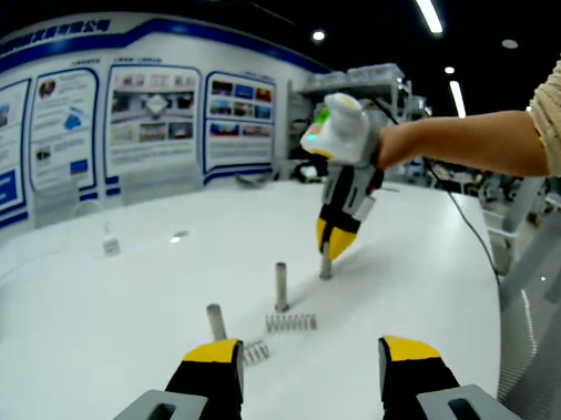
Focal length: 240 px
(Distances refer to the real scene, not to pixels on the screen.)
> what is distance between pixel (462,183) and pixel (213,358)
16.2 feet.
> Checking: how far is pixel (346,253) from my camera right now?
1.3 feet.
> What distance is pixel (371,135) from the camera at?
0.8 feet.
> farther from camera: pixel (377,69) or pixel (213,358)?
Pixel (377,69).
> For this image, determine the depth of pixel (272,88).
8.7 feet.
